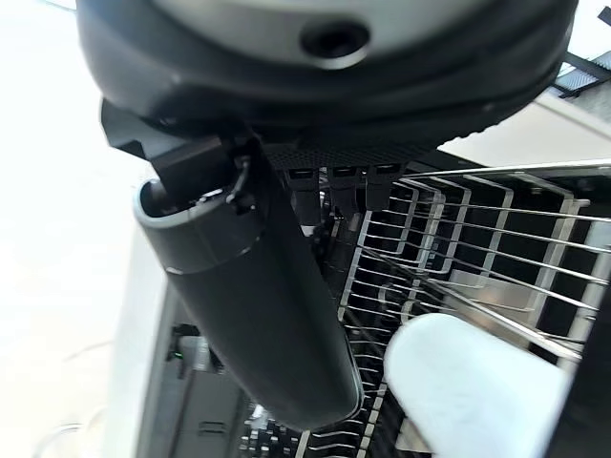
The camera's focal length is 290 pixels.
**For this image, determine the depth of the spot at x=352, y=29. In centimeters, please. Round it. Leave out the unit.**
4

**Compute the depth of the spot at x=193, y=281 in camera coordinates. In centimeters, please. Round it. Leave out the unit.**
7

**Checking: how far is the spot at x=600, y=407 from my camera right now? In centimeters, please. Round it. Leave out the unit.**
9

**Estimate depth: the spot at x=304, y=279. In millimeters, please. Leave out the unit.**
74

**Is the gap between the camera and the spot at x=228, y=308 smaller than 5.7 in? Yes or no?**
Yes

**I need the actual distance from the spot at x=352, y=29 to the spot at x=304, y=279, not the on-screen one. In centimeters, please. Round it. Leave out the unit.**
5

